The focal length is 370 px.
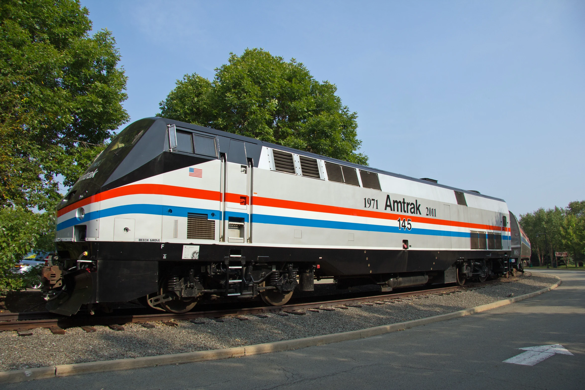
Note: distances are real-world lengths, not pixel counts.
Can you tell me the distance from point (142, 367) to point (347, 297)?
7.66m

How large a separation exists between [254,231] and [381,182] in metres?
5.13

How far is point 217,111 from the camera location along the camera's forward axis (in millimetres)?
18031

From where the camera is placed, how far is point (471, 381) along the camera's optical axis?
4.69m

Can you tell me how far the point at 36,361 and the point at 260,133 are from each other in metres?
13.6

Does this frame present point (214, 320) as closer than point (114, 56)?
Yes

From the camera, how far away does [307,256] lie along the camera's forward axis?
892cm

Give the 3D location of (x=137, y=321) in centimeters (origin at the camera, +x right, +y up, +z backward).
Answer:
(-306, -250, -730)

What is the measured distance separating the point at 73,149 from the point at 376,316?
485 inches

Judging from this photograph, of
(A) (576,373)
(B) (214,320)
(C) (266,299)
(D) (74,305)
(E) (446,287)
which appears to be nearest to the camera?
(A) (576,373)

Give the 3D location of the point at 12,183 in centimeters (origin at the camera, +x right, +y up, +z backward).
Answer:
(-766, 32, -1008)

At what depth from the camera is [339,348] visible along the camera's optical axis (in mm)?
6285

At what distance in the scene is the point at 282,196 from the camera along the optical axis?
8594 mm

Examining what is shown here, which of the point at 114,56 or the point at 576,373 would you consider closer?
the point at 576,373

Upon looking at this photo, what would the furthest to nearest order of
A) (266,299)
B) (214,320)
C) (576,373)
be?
(266,299) > (214,320) > (576,373)

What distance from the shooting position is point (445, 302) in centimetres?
1128

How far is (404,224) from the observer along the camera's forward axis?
1184cm

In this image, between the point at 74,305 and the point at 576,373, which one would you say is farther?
the point at 74,305

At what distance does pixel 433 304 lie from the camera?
1095 centimetres

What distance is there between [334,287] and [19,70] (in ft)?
41.9

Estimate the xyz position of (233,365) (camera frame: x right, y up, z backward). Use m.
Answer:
(-0.83, -2.41, -5.20)

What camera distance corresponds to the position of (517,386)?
4535 mm

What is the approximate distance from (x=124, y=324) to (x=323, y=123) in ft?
46.9
